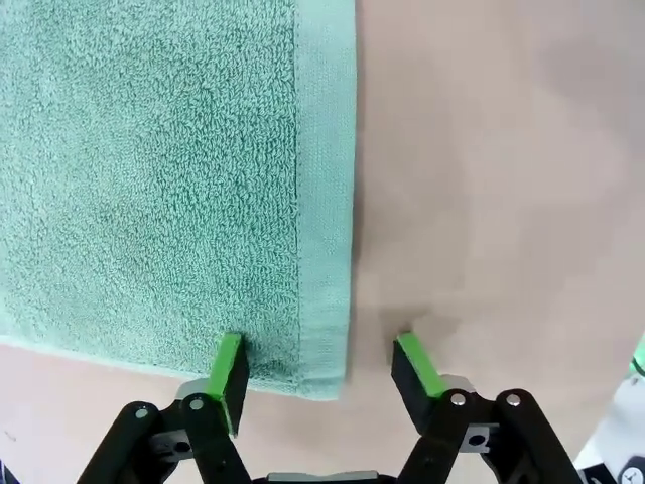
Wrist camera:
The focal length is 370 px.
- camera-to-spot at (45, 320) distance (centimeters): 16.0
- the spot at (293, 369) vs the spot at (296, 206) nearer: spot at (296, 206)
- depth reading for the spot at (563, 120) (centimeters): 10.8
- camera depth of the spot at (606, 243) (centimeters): 12.4
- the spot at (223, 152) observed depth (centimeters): 12.2
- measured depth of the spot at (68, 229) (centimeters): 13.8
